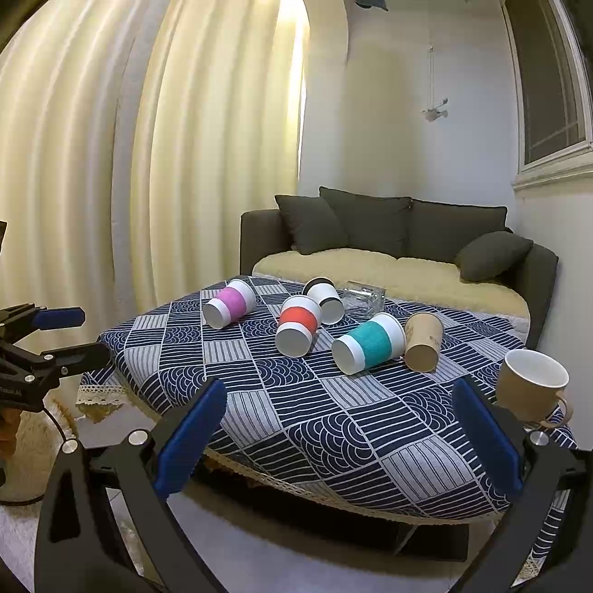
Q1. If the camera were focused on the brown cup at 531,382, would switching to the teal-banded cup at 374,342 mean focusing farther away?
A1. yes

Q2. Someone told to hand over the left one of the brown cup at 531,382 and the teal-banded cup at 374,342, as seen in this photo, gives the brown cup at 531,382. Was that wrong?
A2. yes

Q3. If this camera image were flipped horizontally once, which side of the teal-banded cup at 374,342 would the brown cup at 531,382 be on: right or left?
A3. left

Q4. If a depth image from this camera shows near things brighter, would the teal-banded cup at 374,342 appear darker than the brown cup at 531,382?
A4. yes

